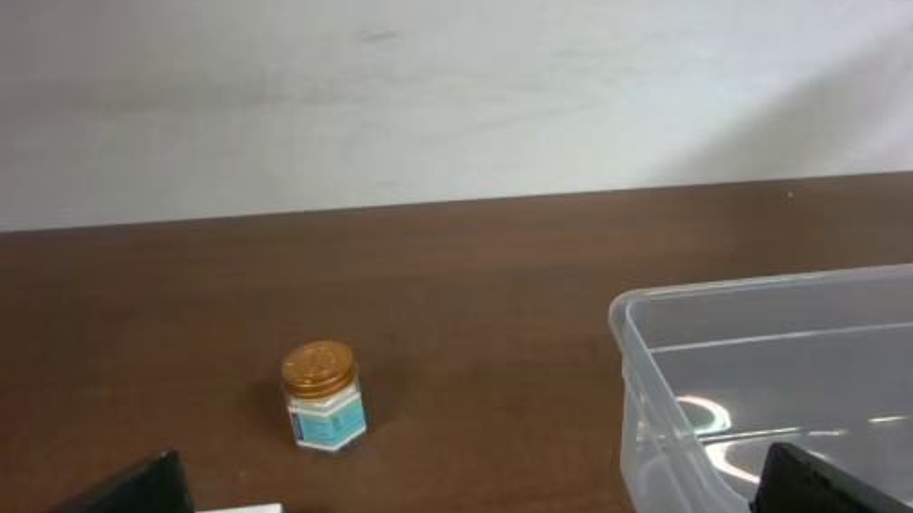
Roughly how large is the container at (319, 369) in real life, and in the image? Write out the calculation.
Real span ≈ 6.0 cm
Edge pixels: (314, 342), (331, 451)
Span in the image = sqrt((331 - 314)^2 + (451 - 342)^2) = 110 px
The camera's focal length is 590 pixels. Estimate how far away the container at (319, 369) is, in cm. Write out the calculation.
Distance = focal length * real span / span in the image = 590 * 6.0 / 110 = 32.2 cm
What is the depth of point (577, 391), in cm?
36.3
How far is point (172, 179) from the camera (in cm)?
59.2
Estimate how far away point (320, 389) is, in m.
0.303
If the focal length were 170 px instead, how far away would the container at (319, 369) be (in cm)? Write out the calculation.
Distance = focal length * real span / span in the image = 170 * 6.0 / 110 = 9.3 cm
